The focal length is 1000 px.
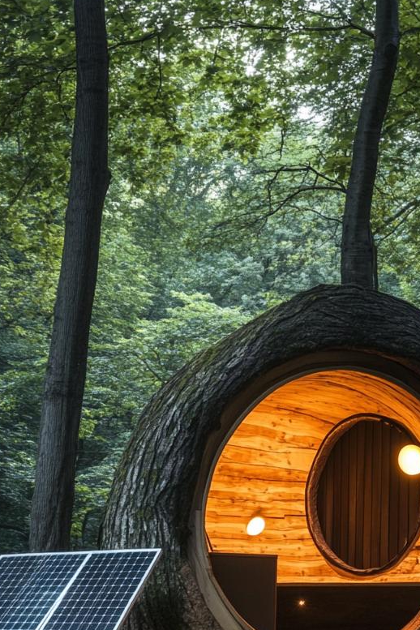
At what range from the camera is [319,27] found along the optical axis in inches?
440

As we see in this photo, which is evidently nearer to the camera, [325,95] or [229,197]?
[325,95]

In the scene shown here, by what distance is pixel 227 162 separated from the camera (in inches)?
1097

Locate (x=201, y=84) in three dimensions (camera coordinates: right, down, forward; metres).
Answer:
(-0.09, -2.62, 11.44)

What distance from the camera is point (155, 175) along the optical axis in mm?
12224

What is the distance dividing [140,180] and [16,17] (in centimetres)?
314

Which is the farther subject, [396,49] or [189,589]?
[396,49]

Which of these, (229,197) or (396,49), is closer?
(396,49)

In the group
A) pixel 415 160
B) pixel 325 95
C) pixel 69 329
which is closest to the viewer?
pixel 69 329

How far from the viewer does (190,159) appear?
90.0ft

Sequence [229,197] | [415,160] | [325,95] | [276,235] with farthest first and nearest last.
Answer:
[276,235]
[415,160]
[229,197]
[325,95]

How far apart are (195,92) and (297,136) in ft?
40.3

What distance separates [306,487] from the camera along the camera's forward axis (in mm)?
11177

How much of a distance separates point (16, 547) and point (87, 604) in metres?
15.0

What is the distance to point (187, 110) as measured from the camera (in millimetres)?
12110

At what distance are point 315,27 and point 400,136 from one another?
244cm

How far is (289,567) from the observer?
36.1 feet

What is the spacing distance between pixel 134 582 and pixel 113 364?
14193 millimetres

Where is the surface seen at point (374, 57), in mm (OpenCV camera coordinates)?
(1625, -2539, 9908)

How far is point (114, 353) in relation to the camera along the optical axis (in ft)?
65.2

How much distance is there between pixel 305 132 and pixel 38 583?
61.5 ft

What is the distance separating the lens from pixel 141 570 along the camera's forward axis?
5.26m

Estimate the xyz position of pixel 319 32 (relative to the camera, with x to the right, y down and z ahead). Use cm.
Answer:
(120, -311, 1107)
